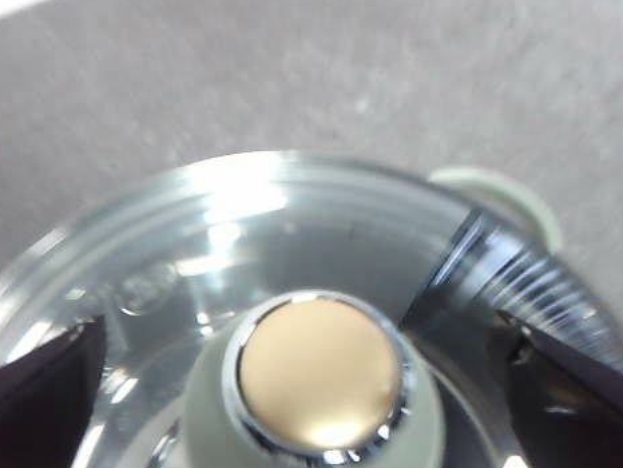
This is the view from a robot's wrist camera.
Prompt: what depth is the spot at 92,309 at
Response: 23.7 centimetres

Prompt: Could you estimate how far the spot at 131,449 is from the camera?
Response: 27.2 centimetres

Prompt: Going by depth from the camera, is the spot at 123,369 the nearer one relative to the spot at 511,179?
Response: yep

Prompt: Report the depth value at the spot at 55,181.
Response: 41.8 centimetres

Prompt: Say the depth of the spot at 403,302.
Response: 26.0 centimetres

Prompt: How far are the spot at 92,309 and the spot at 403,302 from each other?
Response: 12.6 centimetres

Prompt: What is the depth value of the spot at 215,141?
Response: 44.9 centimetres

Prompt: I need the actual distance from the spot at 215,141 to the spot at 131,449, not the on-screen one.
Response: 24.2 centimetres

